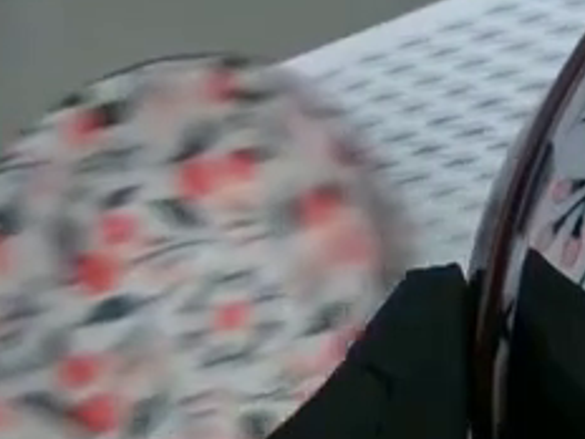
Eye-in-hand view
The spot at pixel column 561, row 397 is how far from the camera? Answer in a sentence.
It's 7.1 cm away.
Is the spot at pixel column 573, row 253 at less than 7.4 cm from the camera? Return a boolean.
false
From the camera, how far is the spot at pixel column 150, row 258? Tell me briefly.
29.1 cm from the camera.
What is the distance between the spot at pixel column 276, row 21 and the spot at pixel column 339, row 422, measured point to point? Tell me briefly.
Around 147.4 cm.
